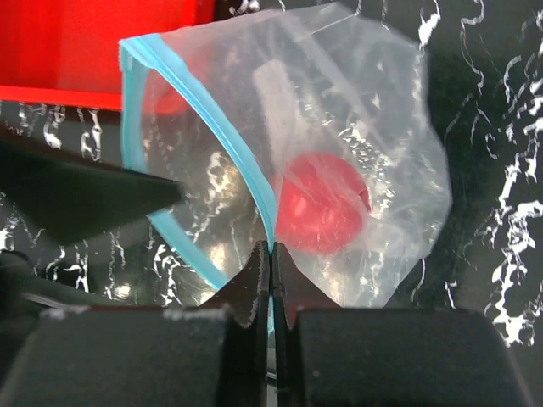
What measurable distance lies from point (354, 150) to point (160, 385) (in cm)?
31.8

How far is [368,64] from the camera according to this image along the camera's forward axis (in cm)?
32.6

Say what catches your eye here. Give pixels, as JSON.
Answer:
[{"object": "zipper", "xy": [227, 133]}]

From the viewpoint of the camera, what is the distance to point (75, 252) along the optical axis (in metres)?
0.410

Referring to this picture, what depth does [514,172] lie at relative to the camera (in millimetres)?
308

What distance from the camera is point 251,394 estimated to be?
2.57 inches

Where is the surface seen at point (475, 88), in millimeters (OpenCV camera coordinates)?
(189, -111, 309)

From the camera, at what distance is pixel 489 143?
31.0 centimetres

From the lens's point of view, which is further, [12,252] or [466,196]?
[12,252]

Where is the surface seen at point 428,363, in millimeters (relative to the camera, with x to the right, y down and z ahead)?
(14, 15, 31)

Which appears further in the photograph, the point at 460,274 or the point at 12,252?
the point at 12,252

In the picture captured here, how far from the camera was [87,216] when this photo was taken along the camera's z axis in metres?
0.177

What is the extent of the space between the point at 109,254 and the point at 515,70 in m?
0.469

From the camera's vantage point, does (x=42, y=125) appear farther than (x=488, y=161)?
Yes

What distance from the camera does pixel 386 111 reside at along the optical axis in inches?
12.73

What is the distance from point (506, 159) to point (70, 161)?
1.147ft

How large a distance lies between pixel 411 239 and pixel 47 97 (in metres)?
0.376

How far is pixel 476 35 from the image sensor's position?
30.5 cm
